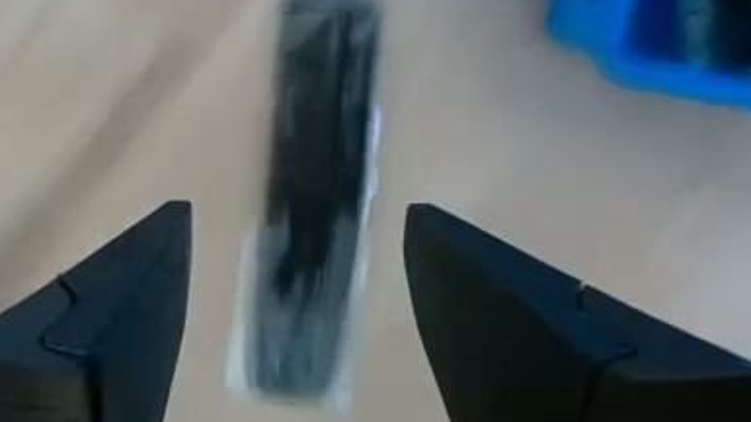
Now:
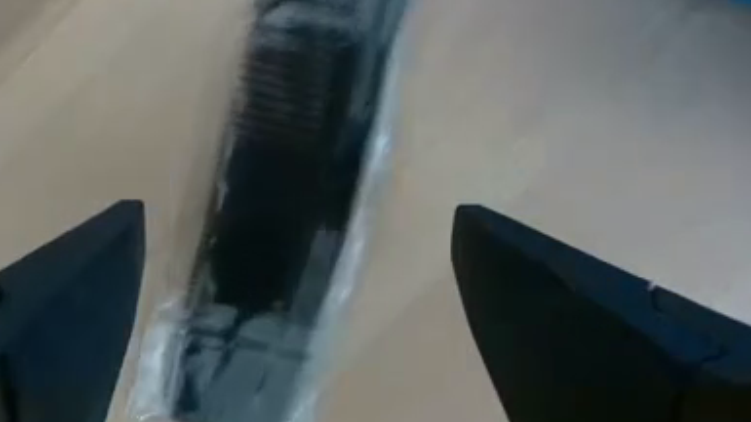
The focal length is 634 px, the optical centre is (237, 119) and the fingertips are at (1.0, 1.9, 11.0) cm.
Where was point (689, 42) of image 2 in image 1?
[588, 93]
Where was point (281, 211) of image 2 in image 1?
[308, 239]
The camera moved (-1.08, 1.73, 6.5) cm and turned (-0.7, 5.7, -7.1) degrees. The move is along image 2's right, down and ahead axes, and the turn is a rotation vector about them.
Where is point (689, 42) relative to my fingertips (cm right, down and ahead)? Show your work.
In image 1: (588, 93)
Lens distortion: small
With the camera's turn undone = (588, 93) rotated by (0.7, -5.7, 7.1) degrees = (511, 124)
Parallax in x = 511 - 689 = -178 px
Pixels from centre = 511 - 237 = 274 px
Depth = (focal length * move right - pixels from centre * move ahead) / parallax = (634 * (-1.08) - 274 * 6.5) / (-178) = (-684.72 - 1781) / (-178) = -2465.72 / (-178) = 13.9 cm
Right of the camera: about 10.1 cm
Down from the camera: about -1.7 cm
Offset = (right, down, depth) - fingertips = (10.1, -1.7, 13.9) - (1.0, 1.9, 11.0) = (9.1, -3.6, 2.9) cm
Between the fingers? no
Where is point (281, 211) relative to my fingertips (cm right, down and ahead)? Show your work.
In image 1: (308, 239)
Lens distortion: small
With the camera's turn undone = (308, 239) rotated by (0.7, -5.7, 7.1) degrees = (230, 234)
Parallax in x = 230 - 281 = -51 px
Pixels from centre = 230 - 237 = -7 px
Depth = (focal length * move right - pixels from centre * move ahead) / parallax = (634 * (-1.08) - (-7) * 6.5) / (-51) = (-684.72 - (-45.5)) / (-51) = -639.22 / (-51) = 12.5 cm
Right of the camera = (x - centre x) * depth / focal length = (281 - 237) * 12.5 / 634 = 0.9 cm
Down from the camera = (y - centre y) * depth / focal length = (211 - 119) * 12.5 / 634 = 1.8 cm
Offset = (right, down, depth) - fingertips = (0.9, 1.8, 12.5) - (1.0, 1.9, 11.0) = (-0.1, -0.1, 1.5) cm
Between the fingers? maybe
